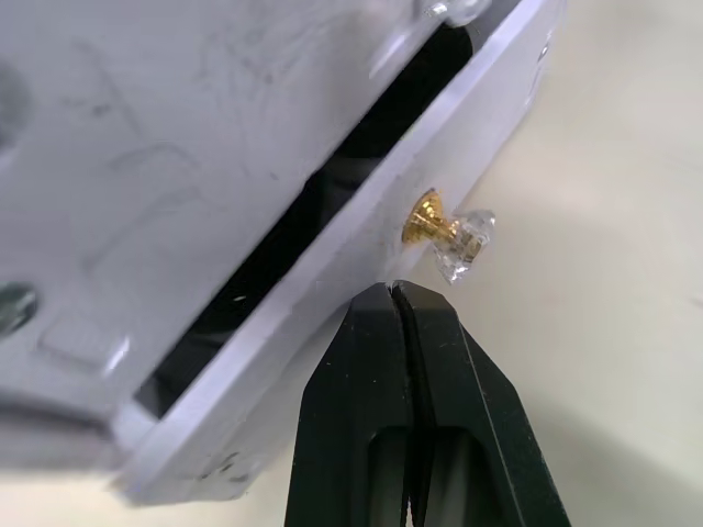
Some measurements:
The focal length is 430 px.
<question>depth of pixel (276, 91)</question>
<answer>2.5 inches</answer>
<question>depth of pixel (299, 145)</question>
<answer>2.9 inches</answer>
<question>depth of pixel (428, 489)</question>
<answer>2.4 inches</answer>
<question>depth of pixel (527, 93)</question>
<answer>5.3 inches</answer>
